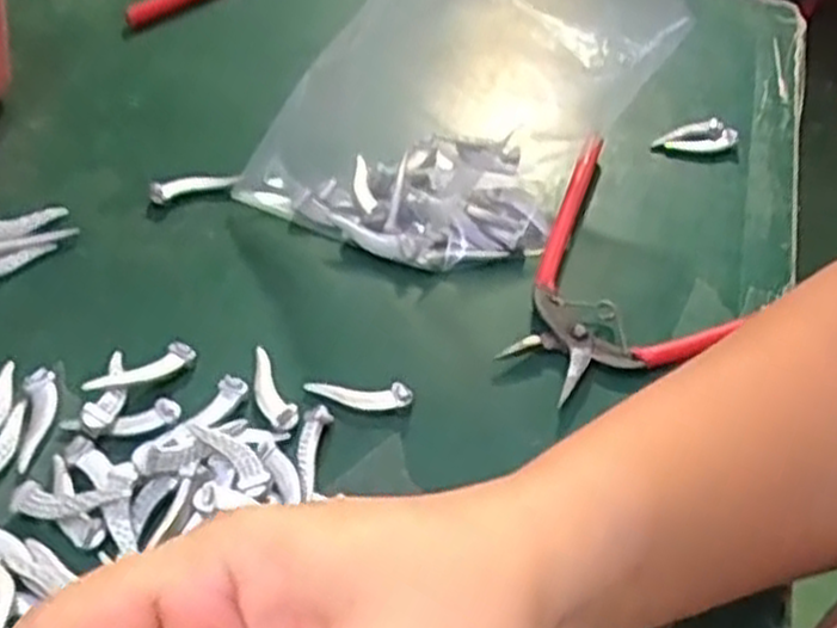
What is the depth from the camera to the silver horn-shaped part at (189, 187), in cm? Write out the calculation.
Edge pixels: (149, 194), (240, 179)
True size across the line of sight ≈ 4.0 cm
Size in pixels = √((240 - 149)² + (194 - 179)²) = 92 px
Focal length ≈ 920 px
Depth = focal length · true size / size in pixels = 920 · 4.0 / 92 = 40.0 cm
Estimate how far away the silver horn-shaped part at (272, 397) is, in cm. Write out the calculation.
Edge pixels: (255, 348), (296, 423)
True size across the line of sight ≈ 3.1 cm
Size in pixels = √((296 - 255)² + (423 - 348)²) = 85 px
Depth = focal length · true size / size in pixels = 920 · 3.1 / 85 = 33.6 cm
